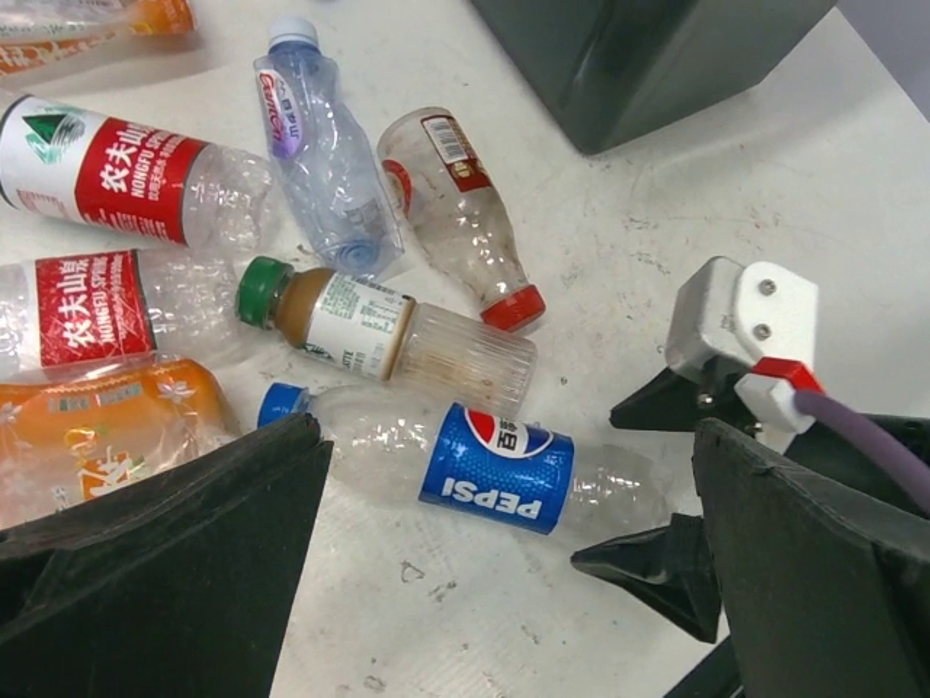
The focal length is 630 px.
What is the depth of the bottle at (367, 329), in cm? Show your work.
Actual size ≈ 16.8 cm
Edges: (240, 282), (526, 388)
Size in pixels = √((526 − 240)² + (388 − 282)²) = 305 px
Distance from the camera = focal length × actual size / size in pixels = 630 × 16.8 / 305 = 34.7 cm
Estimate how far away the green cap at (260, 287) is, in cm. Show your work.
Actual size ≈ 3.9 cm
Edges: (243, 322), (275, 260)
Size in pixels = √((275 − 243)² + (322 − 260)²) = 70 px
Distance from the camera = focal length × actual size / size in pixels = 630 × 3.9 / 70 = 35.1 cm
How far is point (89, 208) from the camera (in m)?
0.333
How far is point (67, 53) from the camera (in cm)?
36.3
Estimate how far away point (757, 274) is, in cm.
22.0
